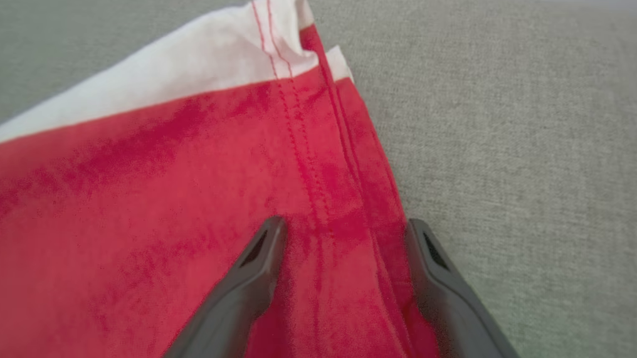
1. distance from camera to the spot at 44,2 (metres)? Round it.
The depth is 0.18 metres.
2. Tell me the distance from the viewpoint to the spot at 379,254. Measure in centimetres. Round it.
9 centimetres, roughly.
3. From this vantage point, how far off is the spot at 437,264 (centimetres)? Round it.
The depth is 8 centimetres.
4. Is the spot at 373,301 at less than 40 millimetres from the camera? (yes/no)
No
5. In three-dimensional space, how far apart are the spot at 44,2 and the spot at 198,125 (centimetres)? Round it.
Around 15 centimetres, point to point.
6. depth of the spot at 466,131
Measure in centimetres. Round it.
I'd estimate 11 centimetres.
